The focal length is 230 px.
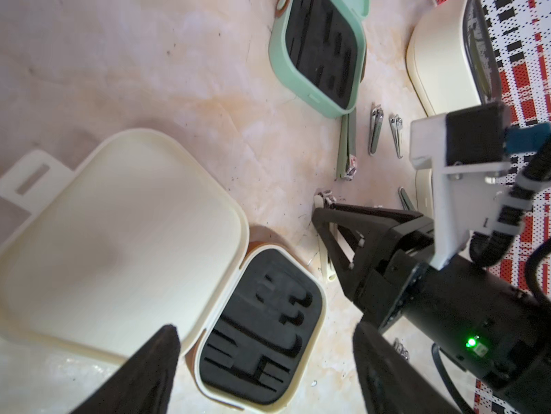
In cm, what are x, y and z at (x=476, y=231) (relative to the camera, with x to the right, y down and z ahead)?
(13.0, 1.5, 15.8)

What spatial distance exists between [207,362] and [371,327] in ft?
0.400

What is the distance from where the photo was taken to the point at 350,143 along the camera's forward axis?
0.257m

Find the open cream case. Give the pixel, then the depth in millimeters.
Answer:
(131, 250), 139 millimeters

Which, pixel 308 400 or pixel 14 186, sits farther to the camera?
pixel 308 400

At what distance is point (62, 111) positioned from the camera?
0.118 meters

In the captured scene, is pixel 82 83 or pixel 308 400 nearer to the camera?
pixel 82 83

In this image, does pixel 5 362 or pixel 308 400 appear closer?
pixel 5 362

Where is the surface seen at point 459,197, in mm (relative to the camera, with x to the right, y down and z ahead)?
(116, -6, 154)

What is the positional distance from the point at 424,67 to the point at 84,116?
1.346 feet

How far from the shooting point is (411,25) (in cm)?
37.2

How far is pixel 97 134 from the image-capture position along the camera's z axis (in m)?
0.128

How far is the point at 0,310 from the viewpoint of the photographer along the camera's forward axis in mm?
105

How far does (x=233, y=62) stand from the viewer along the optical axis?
181mm

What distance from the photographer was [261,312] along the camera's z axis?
184mm

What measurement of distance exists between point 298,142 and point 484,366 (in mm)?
191

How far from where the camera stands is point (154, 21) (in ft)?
0.477

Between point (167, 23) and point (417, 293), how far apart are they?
0.779ft
